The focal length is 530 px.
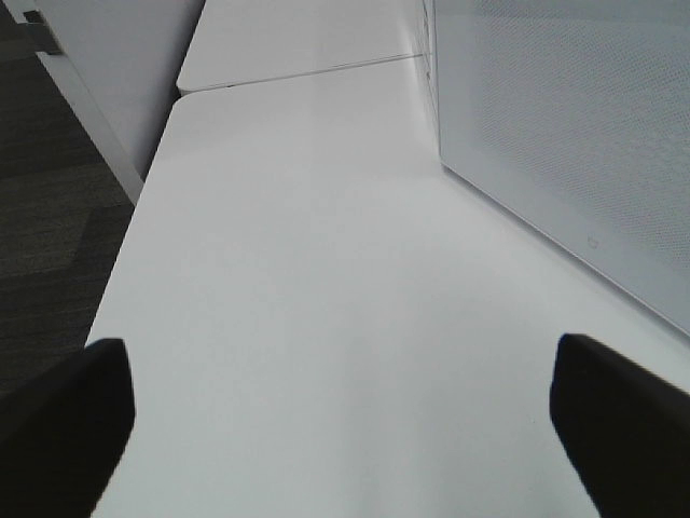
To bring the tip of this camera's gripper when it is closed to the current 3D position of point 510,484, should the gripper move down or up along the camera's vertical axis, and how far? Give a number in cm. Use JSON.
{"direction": "down", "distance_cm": 12.0}

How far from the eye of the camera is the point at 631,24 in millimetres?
277

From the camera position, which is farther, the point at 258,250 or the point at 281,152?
the point at 281,152

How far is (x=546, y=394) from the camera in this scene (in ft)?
1.182

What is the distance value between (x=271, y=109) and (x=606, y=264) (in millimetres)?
425

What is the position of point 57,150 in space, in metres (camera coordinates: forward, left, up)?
(1.977, 1.050, 0.313)

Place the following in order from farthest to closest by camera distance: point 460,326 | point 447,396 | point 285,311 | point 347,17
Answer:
point 347,17
point 285,311
point 460,326
point 447,396

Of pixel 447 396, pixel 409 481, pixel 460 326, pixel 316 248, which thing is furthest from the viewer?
pixel 316 248

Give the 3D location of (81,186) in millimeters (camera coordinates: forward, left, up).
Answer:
(1803, 879, 166)

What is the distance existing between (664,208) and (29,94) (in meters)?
2.604

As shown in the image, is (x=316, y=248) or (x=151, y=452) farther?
(x=316, y=248)

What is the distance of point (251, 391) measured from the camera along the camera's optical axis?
40.4cm

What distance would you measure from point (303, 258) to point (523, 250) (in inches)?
7.49

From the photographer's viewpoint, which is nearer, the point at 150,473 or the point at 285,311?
the point at 150,473

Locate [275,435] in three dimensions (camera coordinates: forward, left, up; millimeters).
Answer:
(377, 48, -141)

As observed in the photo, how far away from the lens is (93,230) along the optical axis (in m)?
1.637

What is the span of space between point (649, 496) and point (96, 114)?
0.601m

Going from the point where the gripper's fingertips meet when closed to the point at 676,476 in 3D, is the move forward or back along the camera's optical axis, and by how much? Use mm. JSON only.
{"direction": "back", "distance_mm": 39}

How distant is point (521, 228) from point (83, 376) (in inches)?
16.28

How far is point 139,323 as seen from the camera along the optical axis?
470 millimetres

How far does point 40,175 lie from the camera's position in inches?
74.47

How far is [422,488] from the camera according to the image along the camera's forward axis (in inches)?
13.20

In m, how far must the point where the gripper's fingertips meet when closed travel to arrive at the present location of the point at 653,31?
0.253

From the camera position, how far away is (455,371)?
1.256 ft

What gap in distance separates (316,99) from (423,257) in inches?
11.29

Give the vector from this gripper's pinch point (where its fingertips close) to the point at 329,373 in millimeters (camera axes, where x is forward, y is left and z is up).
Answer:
(280, 10, -72)

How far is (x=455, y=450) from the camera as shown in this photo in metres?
0.346
